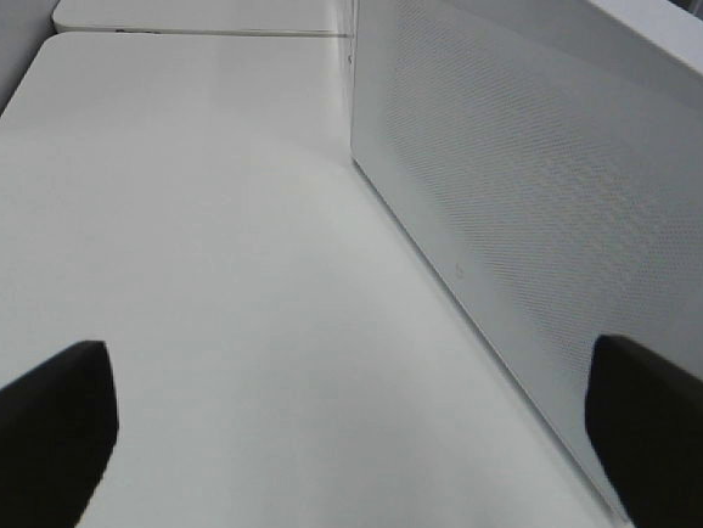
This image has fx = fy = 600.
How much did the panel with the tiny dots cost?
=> Can't tell from a photo.
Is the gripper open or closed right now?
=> It's open.
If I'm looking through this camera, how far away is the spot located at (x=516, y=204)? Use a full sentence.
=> The camera sees the spot located at (x=516, y=204) at a depth of 33.1 cm.
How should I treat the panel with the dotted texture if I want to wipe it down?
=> Wipe it gently with a soft, slightly damp cloth so you don't scratch its surface.
